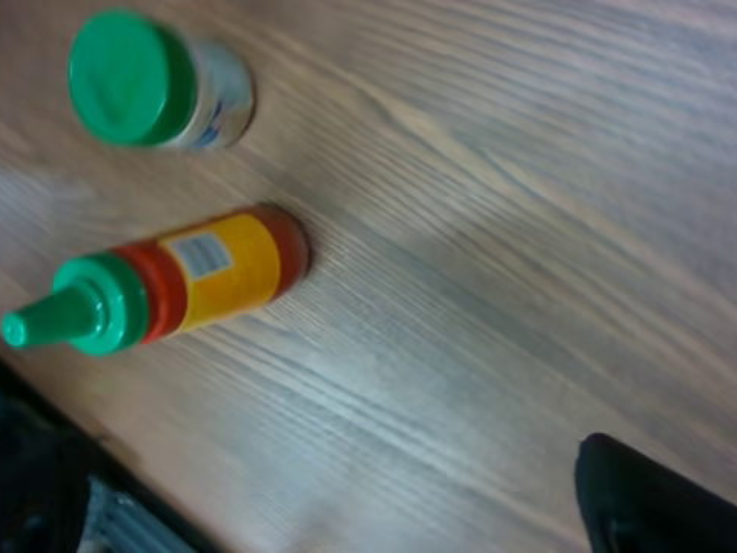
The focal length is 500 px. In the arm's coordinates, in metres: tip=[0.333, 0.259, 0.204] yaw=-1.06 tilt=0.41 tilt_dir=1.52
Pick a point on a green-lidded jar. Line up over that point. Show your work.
Green-lidded jar: at (158, 83)
Going straight down, the gripper lands at: (472, 263)
Gap right in the picture ≈ -0.146 m
Gap up in the picture ≈ 0.093 m
Picture right, in the arm's axes = (cos(yaw), sin(yaw)) = (cos(-1.06), sin(-1.06)) = (0.489, -0.872)
Picture up, in the arm's axes = (-sin(yaw), cos(yaw)) = (0.872, 0.489)
Move = gap right × picture right + gap up × picture up = -0.146 × (0.489, -0.872) + 0.093 × (0.872, 0.489) = (0.010, 0.173) m
Target = tip + move = (0.333, 0.259) + (0.010, 0.173) = (0.343, 0.432) m
Length of the move = √(0.010² + 0.173²) = 0.173 m
Already lined up (within 0.02 m)? 0.173 ≥ 0.02, so no
